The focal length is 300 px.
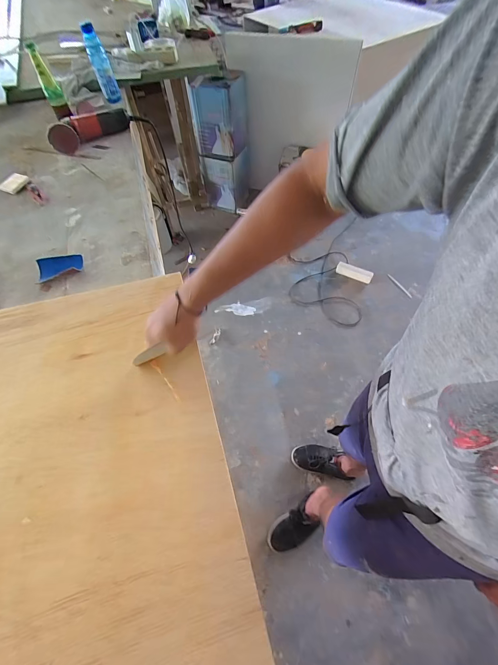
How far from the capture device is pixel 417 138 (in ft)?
0.703

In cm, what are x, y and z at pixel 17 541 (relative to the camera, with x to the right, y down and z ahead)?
(-31.1, 28.0, 39.9)

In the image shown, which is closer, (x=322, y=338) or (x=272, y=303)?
(x=322, y=338)

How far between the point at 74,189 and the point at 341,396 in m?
1.266

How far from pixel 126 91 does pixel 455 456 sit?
166.6cm

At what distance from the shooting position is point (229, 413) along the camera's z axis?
51.61 inches

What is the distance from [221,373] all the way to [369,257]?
107.1cm

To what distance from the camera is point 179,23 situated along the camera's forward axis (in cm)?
148.4

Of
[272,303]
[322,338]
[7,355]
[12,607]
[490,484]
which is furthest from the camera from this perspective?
[272,303]

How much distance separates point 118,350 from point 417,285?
65.30 inches

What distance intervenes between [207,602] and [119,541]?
0.449ft

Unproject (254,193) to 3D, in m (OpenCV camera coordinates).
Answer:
(0.039, -0.961, 2.051)

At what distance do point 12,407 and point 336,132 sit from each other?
24.26 inches

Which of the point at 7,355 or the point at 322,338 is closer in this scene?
the point at 7,355

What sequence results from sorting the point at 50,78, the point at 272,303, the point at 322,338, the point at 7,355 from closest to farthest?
the point at 7,355 < the point at 50,78 < the point at 322,338 < the point at 272,303

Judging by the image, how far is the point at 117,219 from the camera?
31.70 inches

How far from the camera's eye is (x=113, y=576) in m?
0.380

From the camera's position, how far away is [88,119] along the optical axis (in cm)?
96.0

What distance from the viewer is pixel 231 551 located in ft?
1.283

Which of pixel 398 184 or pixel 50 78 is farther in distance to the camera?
pixel 50 78

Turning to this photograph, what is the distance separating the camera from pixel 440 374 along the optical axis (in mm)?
248

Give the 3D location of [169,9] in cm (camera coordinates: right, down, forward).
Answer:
(-44.3, -180.5, 166.2)

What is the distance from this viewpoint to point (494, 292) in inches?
7.22
